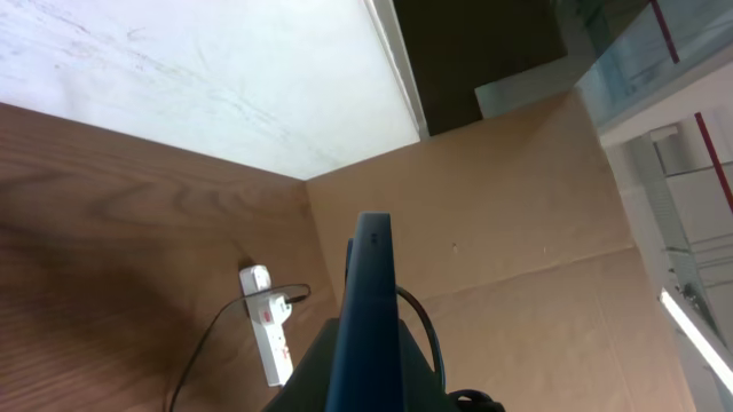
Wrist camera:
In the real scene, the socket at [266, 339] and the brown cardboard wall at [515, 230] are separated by 0.644 metres, point to point.
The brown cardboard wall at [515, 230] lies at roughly 0.934 metres from the camera.
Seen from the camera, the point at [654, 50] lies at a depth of 2.610 metres.
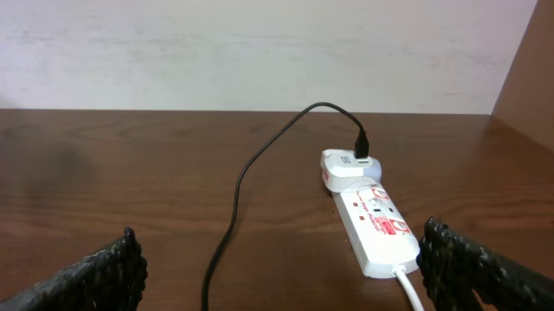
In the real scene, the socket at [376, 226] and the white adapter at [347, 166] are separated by 0.078 metres, point to point.
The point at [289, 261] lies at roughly 0.287 metres from the camera.
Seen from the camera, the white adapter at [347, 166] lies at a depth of 0.339 metres.
